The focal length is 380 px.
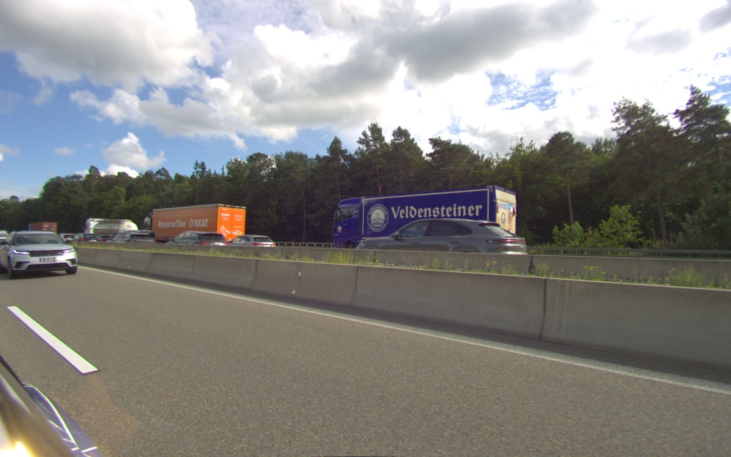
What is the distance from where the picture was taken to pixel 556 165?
163ft

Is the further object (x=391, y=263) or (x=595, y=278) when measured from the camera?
(x=391, y=263)

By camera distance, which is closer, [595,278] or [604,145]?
[595,278]

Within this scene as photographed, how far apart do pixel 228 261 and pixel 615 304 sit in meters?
9.14

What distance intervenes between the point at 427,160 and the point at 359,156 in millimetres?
14336

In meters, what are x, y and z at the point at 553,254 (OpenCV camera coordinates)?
(3.30, 0.45, 6.48)

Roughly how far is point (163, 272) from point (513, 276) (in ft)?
39.5

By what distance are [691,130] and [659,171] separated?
7.09m

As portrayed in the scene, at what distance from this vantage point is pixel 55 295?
31.2 feet

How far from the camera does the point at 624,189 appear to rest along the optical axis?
41115 mm

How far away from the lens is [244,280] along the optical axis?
993 cm

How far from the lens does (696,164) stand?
42064mm

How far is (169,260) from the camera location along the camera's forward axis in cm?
1327

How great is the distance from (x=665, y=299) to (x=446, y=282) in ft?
9.18

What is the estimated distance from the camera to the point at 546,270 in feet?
20.9

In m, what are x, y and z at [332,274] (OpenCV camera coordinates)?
(-0.58, 0.97, 7.93)

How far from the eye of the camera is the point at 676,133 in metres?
39.1

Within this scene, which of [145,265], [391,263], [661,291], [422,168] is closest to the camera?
[661,291]

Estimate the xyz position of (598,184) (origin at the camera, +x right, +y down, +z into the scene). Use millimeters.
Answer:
(30770, -5295, 49038)

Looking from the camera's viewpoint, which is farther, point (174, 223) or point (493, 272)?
point (174, 223)

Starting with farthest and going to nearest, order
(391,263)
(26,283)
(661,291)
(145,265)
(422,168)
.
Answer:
(422,168) → (145,265) → (26,283) → (391,263) → (661,291)

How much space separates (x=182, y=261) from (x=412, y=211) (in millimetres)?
10533

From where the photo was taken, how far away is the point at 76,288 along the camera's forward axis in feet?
35.7
